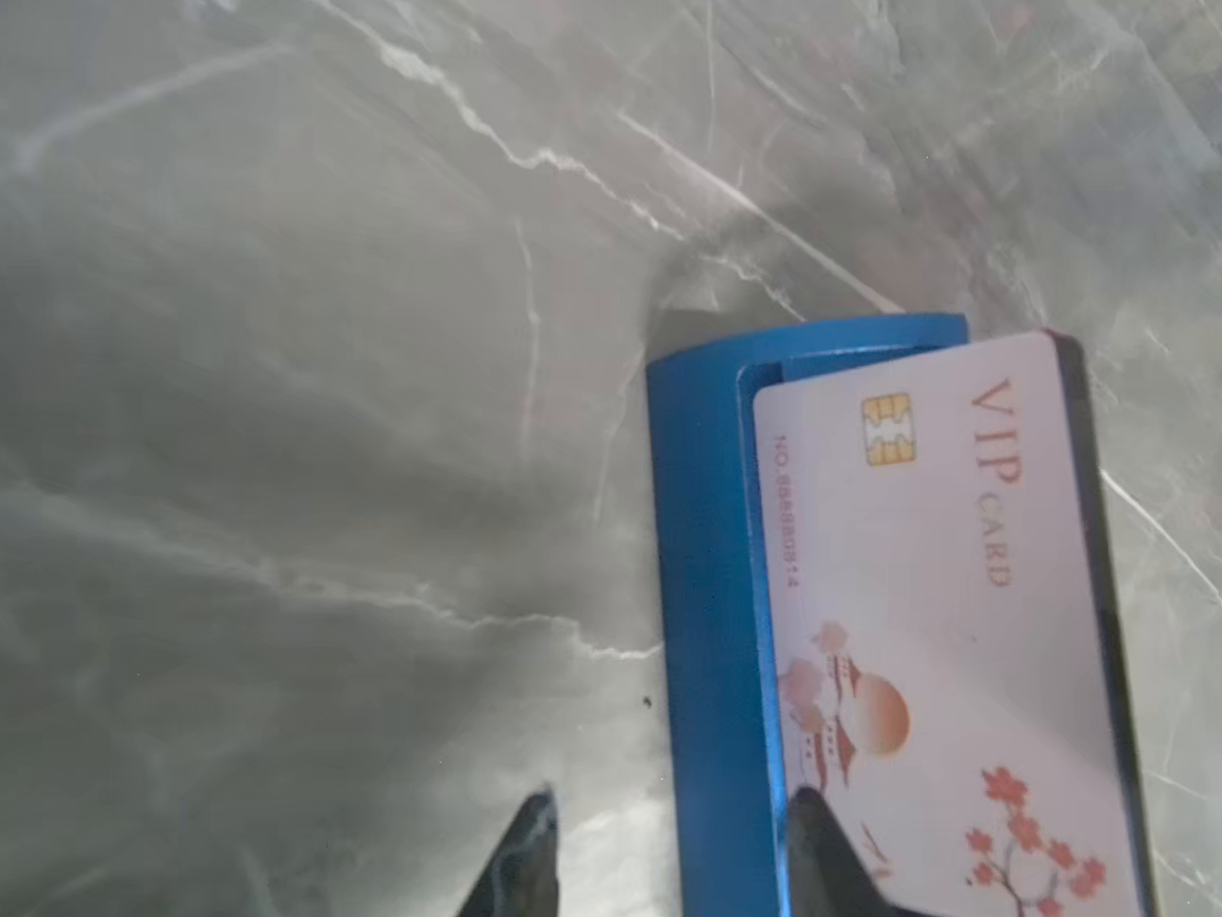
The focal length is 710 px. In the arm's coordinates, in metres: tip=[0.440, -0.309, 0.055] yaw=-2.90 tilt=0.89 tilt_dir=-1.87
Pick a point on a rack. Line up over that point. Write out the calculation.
Rack: at (708, 641)
Where the gripper would land: (582, 777)
Error right in the image ≈ 0.018 m
Error up in the image ≈ 0.021 m
Image right, in the arm's axes = (cos(yaw), sin(yaw)) = (cos(-2.90), sin(-2.90)) = (-0.971, -0.239)
Image up, in the arm's axes = (-sin(yaw), cos(yaw)) = (0.239, -0.971)
Move = error right × image right + error up × image up = 0.018 × (-0.971, -0.239) + 0.021 × (0.239, -0.971) = (-0.012, -0.025) m
Target = tip + move = (0.440, -0.309) + (-0.012, -0.025) = (0.428, -0.334) m
Distance to move = √((-0.012)² + (-0.025)²) = 0.028 m
Lined up before moving (within 0.02 m)? 0.028 ≥ 0.02, so no
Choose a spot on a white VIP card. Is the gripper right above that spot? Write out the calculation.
White VIP card: at (943, 641)
Where the gripper would land: (582, 777)
Error right in the image ≈ 0.040 m
Error up in the image ≈ 0.021 m
Image right, in the arm's axes = (cos(yaw), sin(yaw)) = (cos(-2.90), sin(-2.90)) = (-0.971, -0.239)
Image up, in the arm's axes = (-sin(yaw), cos(yaw)) = (0.239, -0.971)
Move = error right × image right + error up × image up = 0.040 × (-0.971, -0.239) + 0.021 × (0.239, -0.971) = (-0.034, -0.030) m
Target = tip + move = (0.440, -0.309) + (-0.034, -0.030) = (0.406, -0.339) m
Distance to move = √((-0.034)² + (-0.030)²) = 0.045 m
Lined up (within 0.02 m)? 0.045 ≥ 0.02, so no
